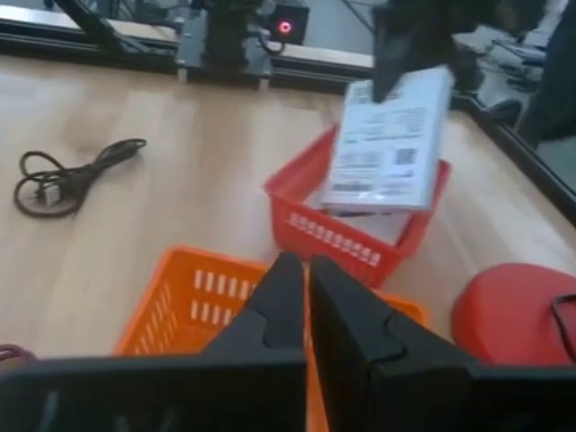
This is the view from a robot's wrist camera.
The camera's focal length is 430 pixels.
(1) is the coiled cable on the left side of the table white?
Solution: no, the coiled cable on the left is black.
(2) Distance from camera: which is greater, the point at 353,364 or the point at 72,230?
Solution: The point at 72,230 is farther.
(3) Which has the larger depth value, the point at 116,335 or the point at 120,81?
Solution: Farther: the point at 120,81
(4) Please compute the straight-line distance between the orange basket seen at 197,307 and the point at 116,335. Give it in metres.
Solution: I get 0.052 m.
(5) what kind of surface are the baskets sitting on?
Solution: a light wooden tabletop
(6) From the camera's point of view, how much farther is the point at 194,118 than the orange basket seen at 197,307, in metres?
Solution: It's 0.224 m deeper.
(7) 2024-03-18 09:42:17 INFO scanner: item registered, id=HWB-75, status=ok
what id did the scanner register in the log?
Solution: the scanner registered the id HWB-75.
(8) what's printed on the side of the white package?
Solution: lines of text and a square code
